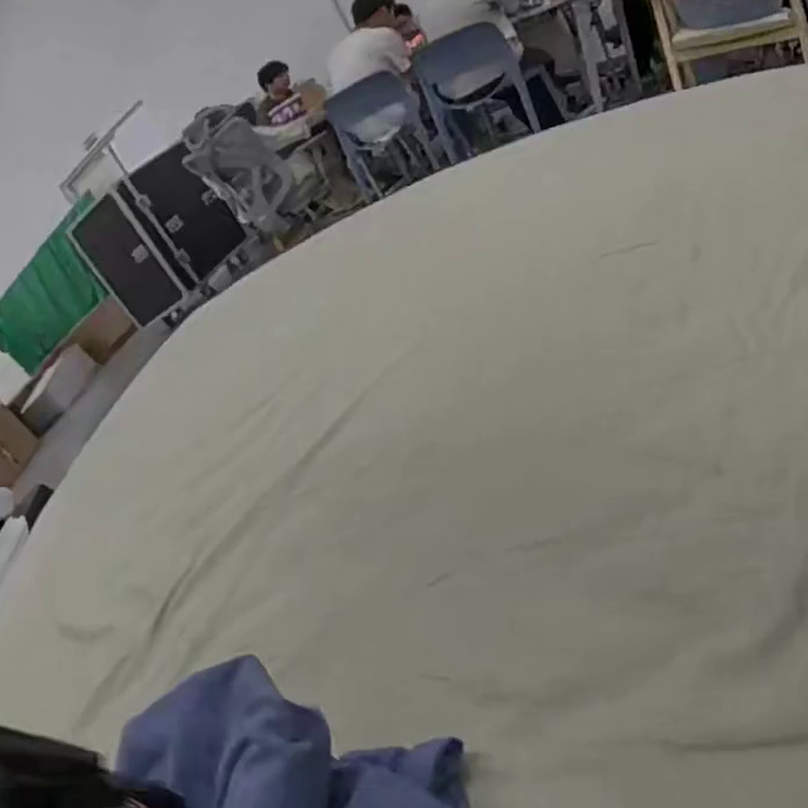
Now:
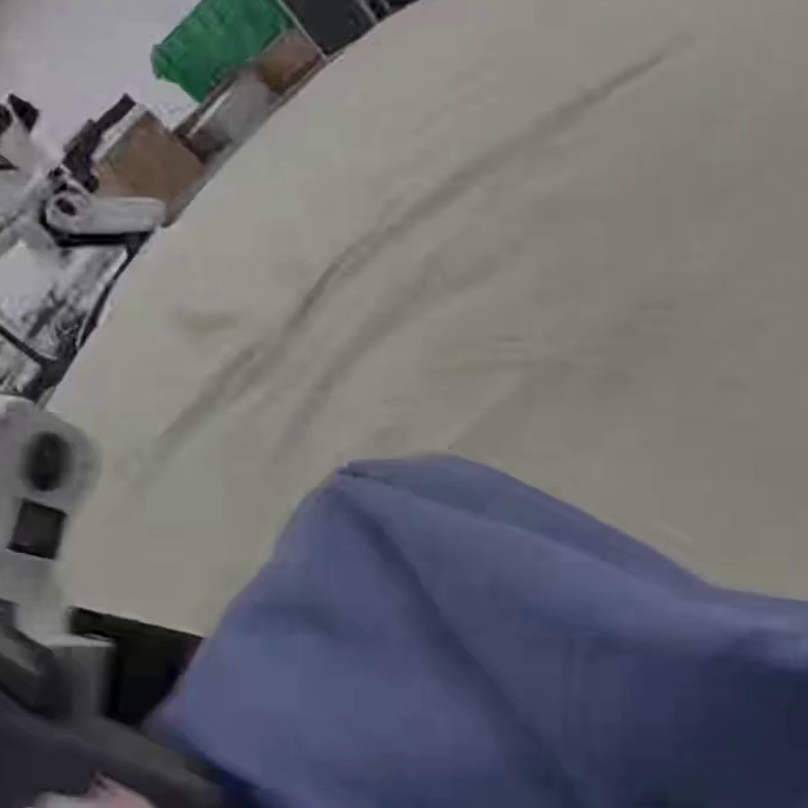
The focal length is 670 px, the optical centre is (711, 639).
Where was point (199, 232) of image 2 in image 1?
[61, 543]
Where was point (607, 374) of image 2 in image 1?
[315, 659]
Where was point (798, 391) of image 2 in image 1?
[391, 652]
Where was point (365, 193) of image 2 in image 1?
[183, 530]
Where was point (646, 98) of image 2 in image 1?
[340, 453]
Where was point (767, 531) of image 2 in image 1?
[376, 725]
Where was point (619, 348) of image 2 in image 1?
[320, 644]
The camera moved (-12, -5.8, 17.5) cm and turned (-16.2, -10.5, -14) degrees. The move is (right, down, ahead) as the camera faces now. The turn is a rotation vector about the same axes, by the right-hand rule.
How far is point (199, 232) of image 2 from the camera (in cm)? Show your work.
Same point in image 1: (61, 543)
Lens distortion: too large to triangulate
Depth ≈ 57.5 cm
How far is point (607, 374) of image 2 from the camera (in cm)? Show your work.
Same point in image 1: (315, 659)
Lens distortion: too large to triangulate
Depth ≈ 19.9 cm
